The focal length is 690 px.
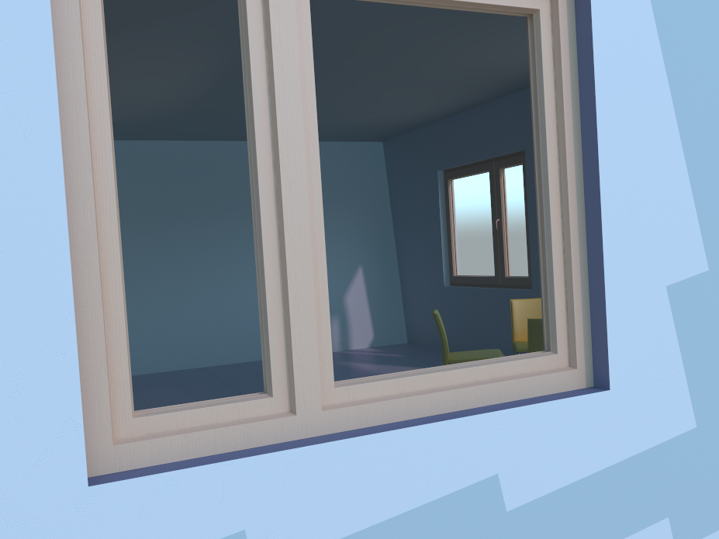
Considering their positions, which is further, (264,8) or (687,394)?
(687,394)

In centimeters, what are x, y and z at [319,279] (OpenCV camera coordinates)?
(-10, 3, 178)

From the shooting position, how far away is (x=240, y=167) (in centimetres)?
781

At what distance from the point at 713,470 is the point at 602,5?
4.98 feet

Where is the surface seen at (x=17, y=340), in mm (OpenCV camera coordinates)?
(-703, 147, 1398)

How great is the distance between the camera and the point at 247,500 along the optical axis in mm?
1605

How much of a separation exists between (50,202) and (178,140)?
6412mm

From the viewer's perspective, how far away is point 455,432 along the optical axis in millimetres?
1848

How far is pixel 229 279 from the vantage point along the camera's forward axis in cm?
759

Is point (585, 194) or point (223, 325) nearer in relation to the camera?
point (585, 194)

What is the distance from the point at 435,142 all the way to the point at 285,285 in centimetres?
604

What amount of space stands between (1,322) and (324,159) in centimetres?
703

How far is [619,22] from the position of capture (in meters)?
2.09

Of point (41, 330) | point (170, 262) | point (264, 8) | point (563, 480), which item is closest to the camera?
point (41, 330)

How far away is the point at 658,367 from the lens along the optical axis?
2161 millimetres

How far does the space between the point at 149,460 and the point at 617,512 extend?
140 cm

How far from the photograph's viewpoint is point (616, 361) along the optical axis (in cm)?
209

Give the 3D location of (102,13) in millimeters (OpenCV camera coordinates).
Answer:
(-587, -585, 1565)

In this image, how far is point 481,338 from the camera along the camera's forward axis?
6.98 m

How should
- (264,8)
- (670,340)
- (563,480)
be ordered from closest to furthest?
(264,8) < (563,480) < (670,340)

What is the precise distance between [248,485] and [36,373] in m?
0.54

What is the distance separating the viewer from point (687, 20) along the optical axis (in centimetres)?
221
